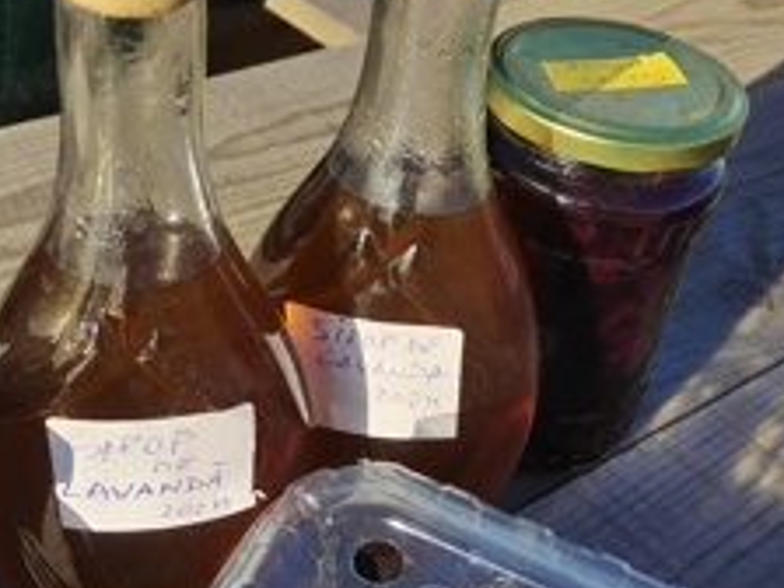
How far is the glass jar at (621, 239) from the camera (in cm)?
38.8
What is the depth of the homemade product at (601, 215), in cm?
38.8
